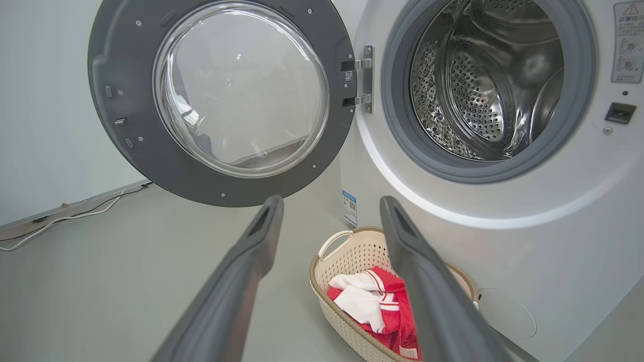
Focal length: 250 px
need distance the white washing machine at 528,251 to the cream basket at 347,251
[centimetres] roughly 34.2 cm
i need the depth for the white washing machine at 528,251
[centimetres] roughly 37.7 cm
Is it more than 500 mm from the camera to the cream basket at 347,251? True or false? true
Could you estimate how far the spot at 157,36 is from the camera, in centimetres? roughly 34.8 cm
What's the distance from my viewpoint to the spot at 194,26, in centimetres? roughly 35.5 cm
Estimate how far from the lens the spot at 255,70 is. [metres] roughly 0.403 m
